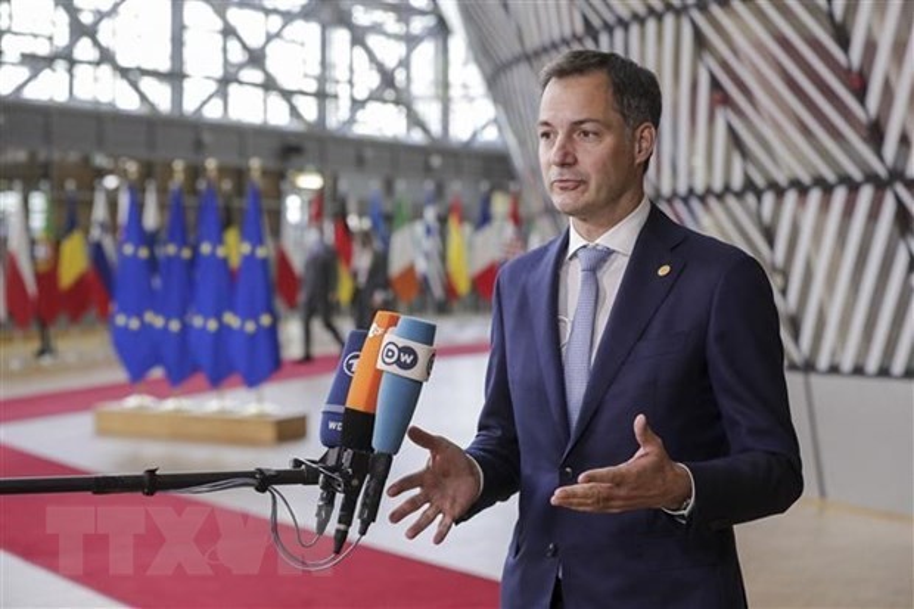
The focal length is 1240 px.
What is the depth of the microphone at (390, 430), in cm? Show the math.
Edges: (418, 318), (358, 532)
Actual size across the line of sight ≈ 37.8 cm
Size in the image = √((418 − 358)² + (532 − 318)²) = 222 px
Distance from the camera = focal length × actual size ÷ size in the image = 1240 × 37.8 ÷ 222 = 211.1 cm
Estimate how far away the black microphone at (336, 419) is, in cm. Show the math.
Edges: (354, 330), (315, 531)
Actual size across the line of sight ≈ 38.4 cm
Size in the image = √((354 − 315)² + (531 − 330)²) = 205 px
Distance from the camera = focal length × actual size ÷ size in the image = 1240 × 38.4 ÷ 205 = 232.3 cm
